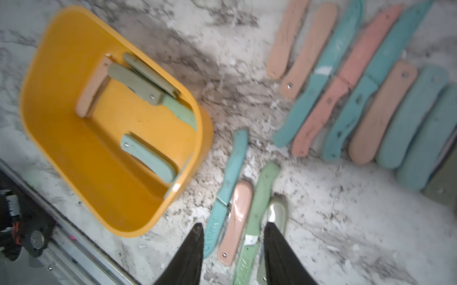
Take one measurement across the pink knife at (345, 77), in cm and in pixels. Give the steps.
Real size ~ 1.9 cm
Edges: (339, 73), (355, 84)
Size in pixels = sqrt((355 - 339)**2 + (84 - 73)**2) = 19 px
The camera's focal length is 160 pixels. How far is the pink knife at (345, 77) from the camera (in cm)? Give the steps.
Distance = focal length * real size / size in pixels = 160 * 1.9 / 19 = 16.0 cm
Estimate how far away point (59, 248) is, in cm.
27.6
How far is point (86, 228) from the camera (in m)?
0.262
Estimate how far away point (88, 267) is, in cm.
25.9
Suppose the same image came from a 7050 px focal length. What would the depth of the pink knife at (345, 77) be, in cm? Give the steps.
Distance = focal length * real size / size in pixels = 7050 * 1.9 / 19 = 705.0 cm
